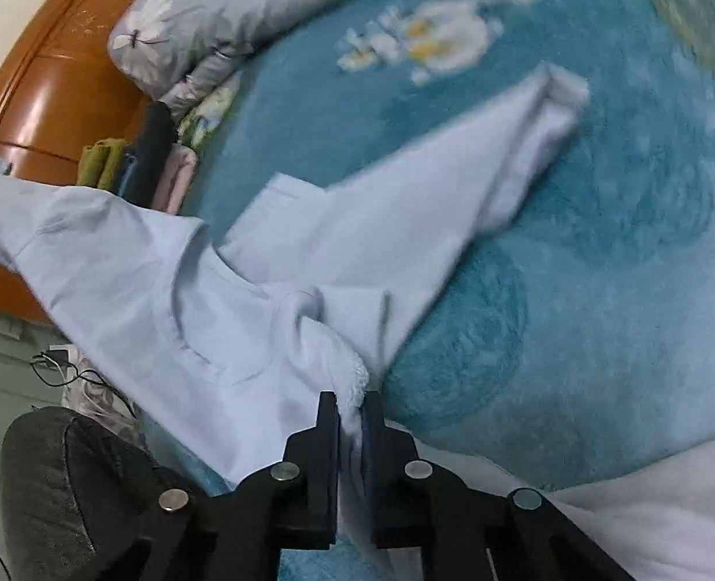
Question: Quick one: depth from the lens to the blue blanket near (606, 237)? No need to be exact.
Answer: 0.11 metres.

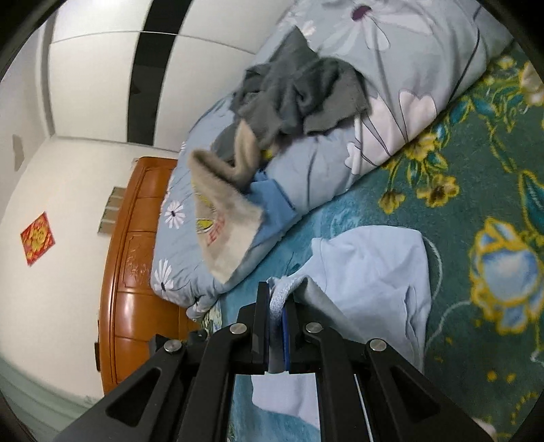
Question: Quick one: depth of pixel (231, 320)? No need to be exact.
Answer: 0.60 metres.

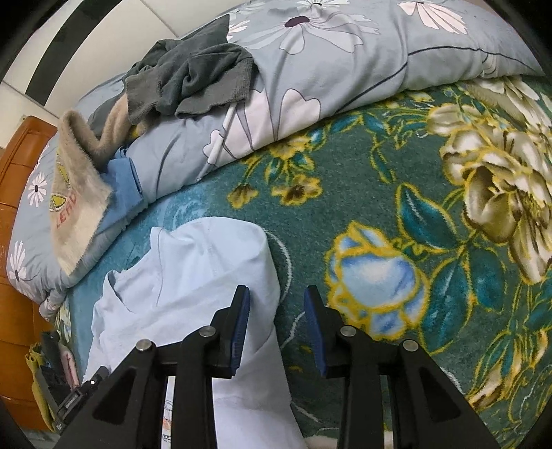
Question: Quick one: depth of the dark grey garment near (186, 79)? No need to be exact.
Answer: 0.18 metres.

